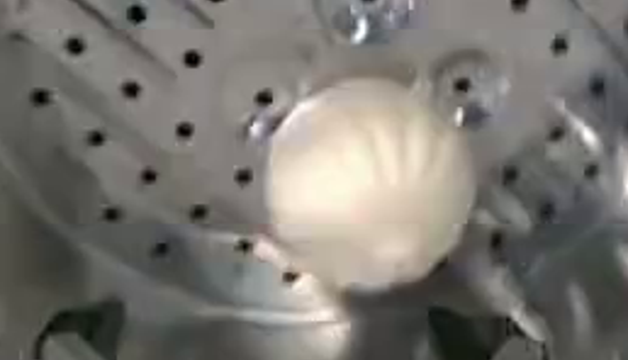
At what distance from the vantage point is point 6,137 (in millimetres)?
266

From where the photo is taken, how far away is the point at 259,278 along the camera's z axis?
1.034 feet

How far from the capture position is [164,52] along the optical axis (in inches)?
10.82

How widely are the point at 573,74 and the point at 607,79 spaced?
0.013 meters

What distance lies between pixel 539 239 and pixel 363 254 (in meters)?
0.075

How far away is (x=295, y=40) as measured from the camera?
28.1 centimetres

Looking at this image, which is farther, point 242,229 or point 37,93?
point 242,229

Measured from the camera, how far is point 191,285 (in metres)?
0.310

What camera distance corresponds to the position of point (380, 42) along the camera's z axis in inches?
11.22

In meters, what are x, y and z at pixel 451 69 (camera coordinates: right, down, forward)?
(0.048, -0.040, 0.293)

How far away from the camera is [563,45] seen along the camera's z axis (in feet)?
0.973

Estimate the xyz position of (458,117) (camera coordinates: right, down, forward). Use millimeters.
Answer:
(52, -23, 300)

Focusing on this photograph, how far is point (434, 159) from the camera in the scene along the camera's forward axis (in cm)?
28.3

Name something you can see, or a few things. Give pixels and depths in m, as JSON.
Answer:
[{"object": "bun", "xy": [366, 181], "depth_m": 0.278}]

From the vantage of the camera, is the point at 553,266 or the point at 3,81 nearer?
the point at 3,81

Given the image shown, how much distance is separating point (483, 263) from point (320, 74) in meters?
0.098

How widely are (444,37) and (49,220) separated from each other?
0.504 ft

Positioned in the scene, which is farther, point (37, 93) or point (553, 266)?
point (553, 266)
